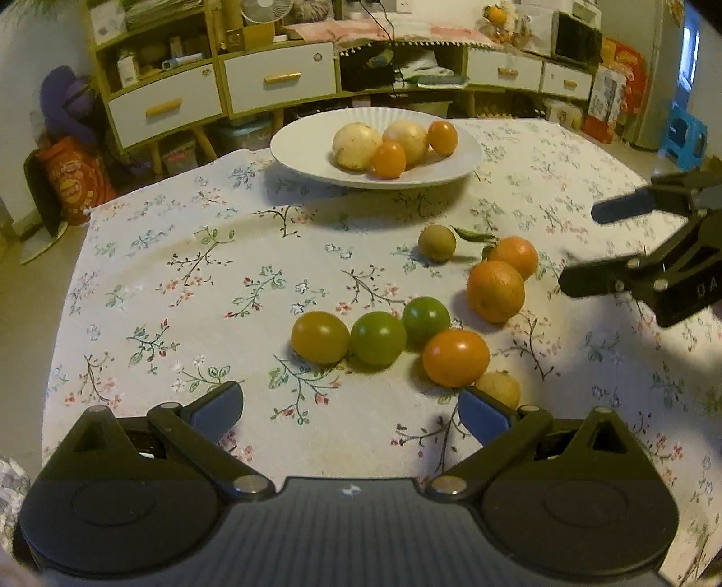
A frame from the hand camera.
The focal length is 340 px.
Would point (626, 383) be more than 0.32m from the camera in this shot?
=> No
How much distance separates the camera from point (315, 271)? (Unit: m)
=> 0.238m
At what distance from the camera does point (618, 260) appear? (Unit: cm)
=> 12.3cm
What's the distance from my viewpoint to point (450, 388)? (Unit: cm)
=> 17.4cm
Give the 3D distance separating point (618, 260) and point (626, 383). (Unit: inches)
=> 3.7in
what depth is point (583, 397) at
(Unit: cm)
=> 16.0cm
